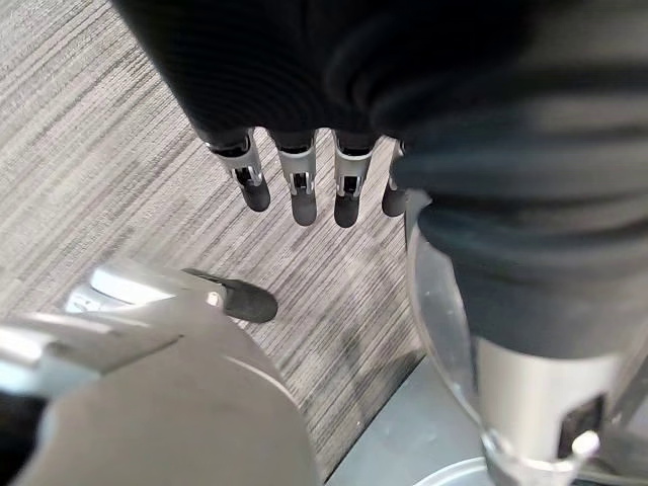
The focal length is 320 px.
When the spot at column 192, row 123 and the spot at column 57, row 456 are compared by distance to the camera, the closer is the spot at column 57, row 456.
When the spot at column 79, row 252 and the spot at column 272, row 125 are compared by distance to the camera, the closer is the spot at column 272, row 125.
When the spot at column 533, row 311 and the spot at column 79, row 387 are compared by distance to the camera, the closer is the spot at column 533, row 311.
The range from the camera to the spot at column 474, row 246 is 6.1 cm.
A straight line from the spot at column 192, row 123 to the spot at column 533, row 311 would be 10.8 cm long.
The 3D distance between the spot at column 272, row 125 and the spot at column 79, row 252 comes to 56.4 cm.
